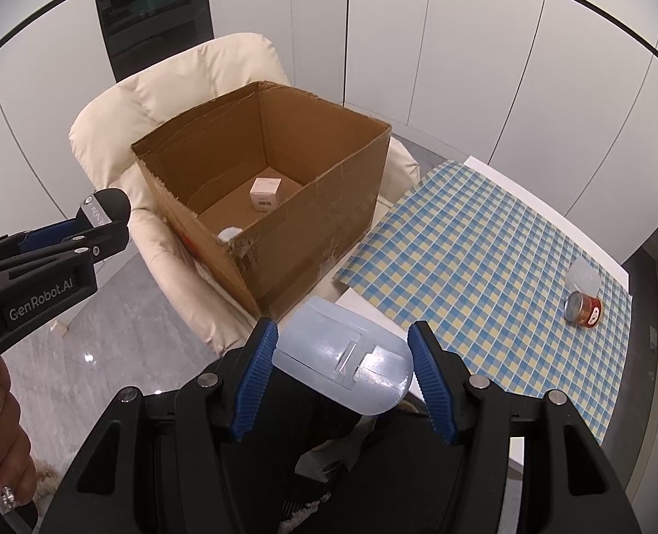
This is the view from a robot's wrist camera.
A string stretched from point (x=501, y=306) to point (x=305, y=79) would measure 1273 millimeters.
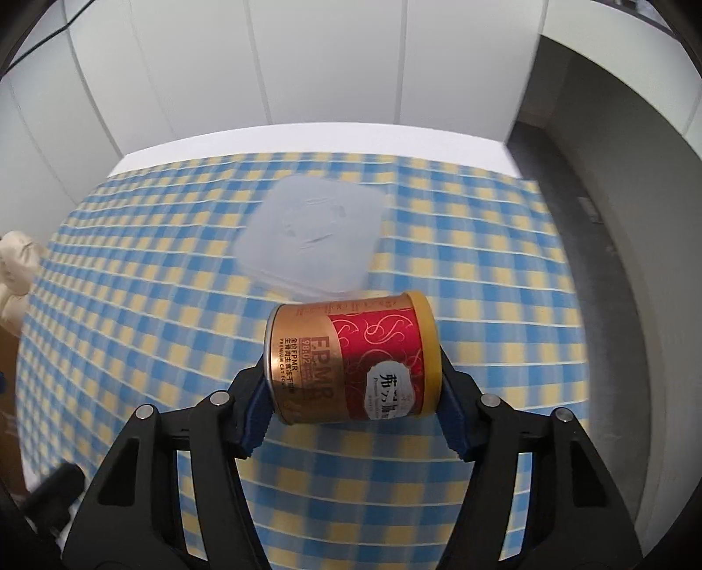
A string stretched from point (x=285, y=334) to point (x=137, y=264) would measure 183 millimeters.
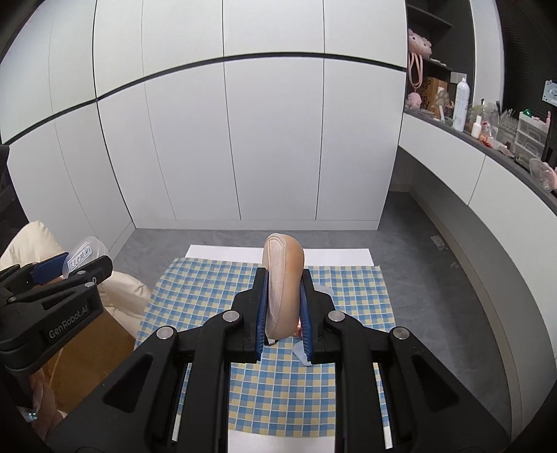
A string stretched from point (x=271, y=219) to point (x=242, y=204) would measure 200 millimeters.
